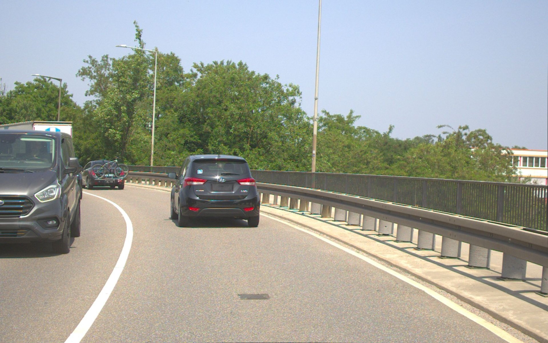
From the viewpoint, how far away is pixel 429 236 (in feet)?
49.9

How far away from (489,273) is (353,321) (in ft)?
11.8

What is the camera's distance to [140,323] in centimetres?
893

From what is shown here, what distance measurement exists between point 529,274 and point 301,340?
13.2 feet

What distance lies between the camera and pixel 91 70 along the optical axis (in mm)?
75949

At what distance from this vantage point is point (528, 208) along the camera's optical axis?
1865cm

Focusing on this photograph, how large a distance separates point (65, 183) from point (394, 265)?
5.33 meters

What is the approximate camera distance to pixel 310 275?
1276 centimetres

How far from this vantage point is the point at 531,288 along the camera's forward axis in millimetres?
10750

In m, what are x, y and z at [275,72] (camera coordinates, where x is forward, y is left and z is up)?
(66.86, -0.25, 6.46)

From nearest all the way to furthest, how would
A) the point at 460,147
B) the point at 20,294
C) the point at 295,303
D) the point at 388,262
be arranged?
the point at 295,303 → the point at 20,294 → the point at 388,262 → the point at 460,147

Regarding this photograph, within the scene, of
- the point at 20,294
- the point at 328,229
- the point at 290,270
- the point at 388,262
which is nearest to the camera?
the point at 20,294

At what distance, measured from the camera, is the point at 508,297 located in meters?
10.2

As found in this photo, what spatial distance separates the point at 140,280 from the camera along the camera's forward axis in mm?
12065

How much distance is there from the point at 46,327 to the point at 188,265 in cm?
507

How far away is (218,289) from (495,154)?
63.4 meters

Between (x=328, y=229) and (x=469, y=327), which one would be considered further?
(x=328, y=229)

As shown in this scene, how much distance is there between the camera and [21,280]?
1213 centimetres

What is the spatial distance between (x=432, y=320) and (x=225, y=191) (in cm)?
1150

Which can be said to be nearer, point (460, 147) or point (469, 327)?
point (469, 327)

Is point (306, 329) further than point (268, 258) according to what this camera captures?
No

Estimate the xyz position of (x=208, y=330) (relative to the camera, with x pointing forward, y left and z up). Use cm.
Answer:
(870, 56, -144)

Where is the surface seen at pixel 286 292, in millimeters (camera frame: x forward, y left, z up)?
(11116, -159, -1403)
